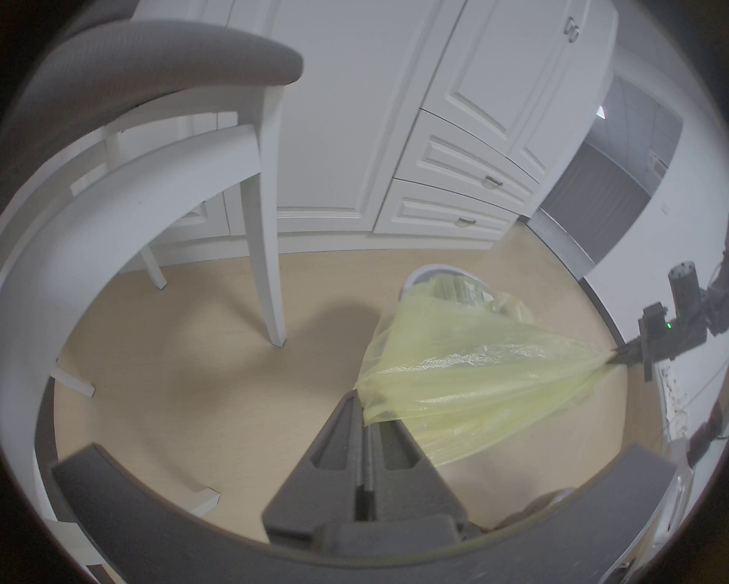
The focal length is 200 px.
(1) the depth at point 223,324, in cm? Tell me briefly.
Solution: Maybe 37.4 centimeters.
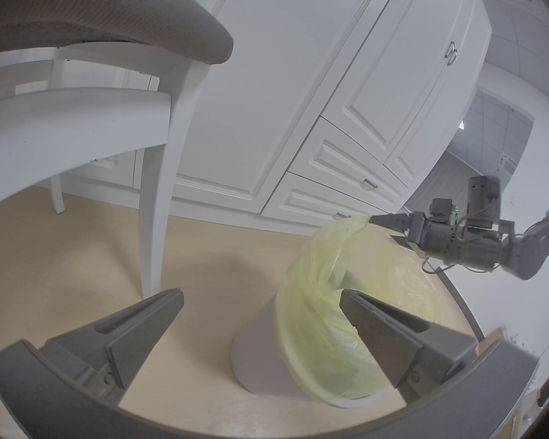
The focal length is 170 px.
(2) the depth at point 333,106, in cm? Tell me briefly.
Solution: Maybe 40.0 centimeters.
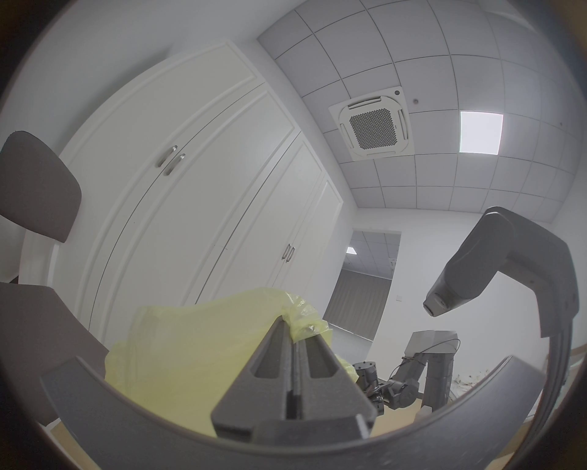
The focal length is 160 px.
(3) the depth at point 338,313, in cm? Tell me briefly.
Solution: Maybe 669.3 centimeters.
